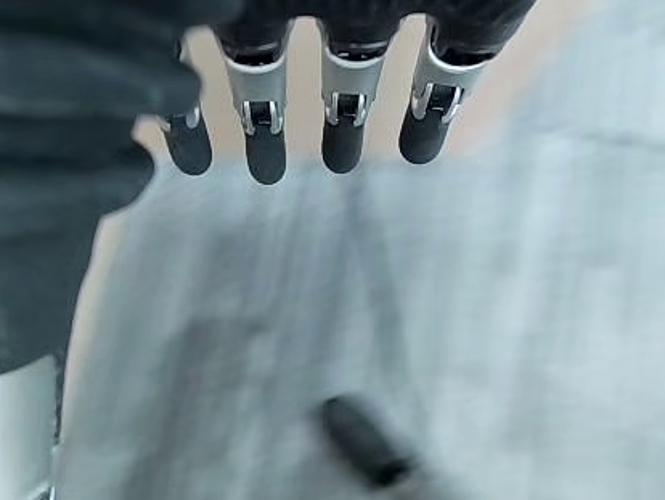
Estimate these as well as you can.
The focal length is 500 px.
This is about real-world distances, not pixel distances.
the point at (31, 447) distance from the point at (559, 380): 26.9 inches.
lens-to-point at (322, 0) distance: 3.0 inches.
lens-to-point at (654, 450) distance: 25.7 inches.
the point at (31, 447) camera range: 2.1 inches.
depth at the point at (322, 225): 25.5 inches.
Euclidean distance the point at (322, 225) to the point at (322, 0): 22.5 inches.
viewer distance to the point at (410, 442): 23.9 inches.
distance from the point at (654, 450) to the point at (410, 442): 11.3 inches.
